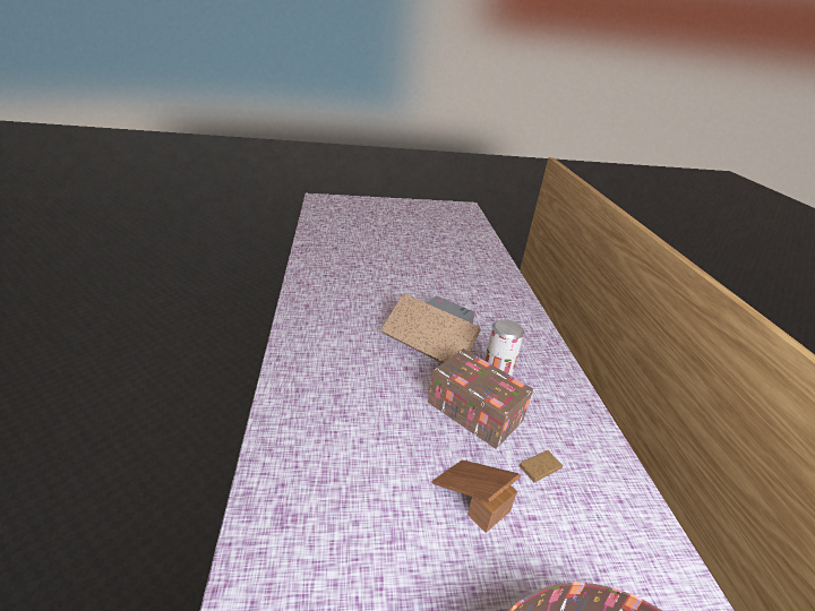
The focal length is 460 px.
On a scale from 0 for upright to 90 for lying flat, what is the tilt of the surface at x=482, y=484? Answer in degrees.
55
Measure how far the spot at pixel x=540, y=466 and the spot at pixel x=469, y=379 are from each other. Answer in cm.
16.4
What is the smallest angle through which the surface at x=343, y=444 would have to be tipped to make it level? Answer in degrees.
0
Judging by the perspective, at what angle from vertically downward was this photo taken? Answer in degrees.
58
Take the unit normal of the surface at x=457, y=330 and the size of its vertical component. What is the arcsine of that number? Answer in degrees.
52
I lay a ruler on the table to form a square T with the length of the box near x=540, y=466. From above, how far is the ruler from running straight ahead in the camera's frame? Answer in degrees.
30
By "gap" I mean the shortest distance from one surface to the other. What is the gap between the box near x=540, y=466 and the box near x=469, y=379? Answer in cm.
4.2
